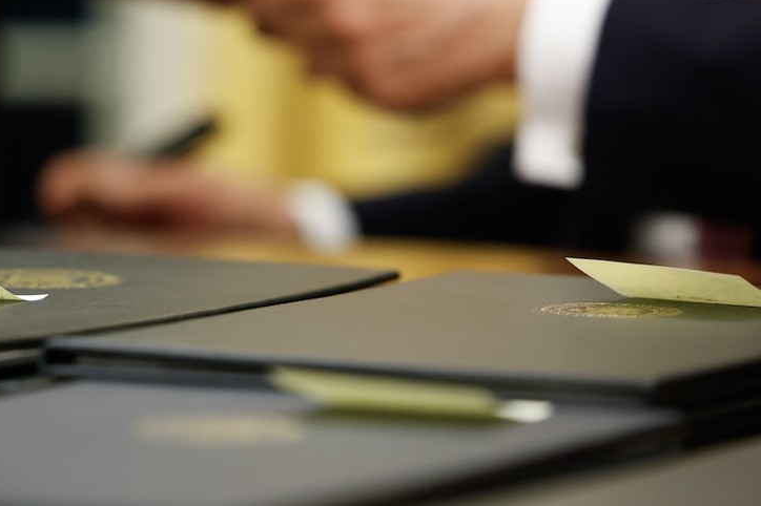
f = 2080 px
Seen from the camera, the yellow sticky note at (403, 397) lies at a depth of 55 centimeters.
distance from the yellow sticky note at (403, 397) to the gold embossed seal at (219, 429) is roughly 5 centimeters
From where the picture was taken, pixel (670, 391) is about 56 centimeters away.
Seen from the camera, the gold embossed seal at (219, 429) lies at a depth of 54 centimeters.
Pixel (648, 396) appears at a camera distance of 56 centimeters.
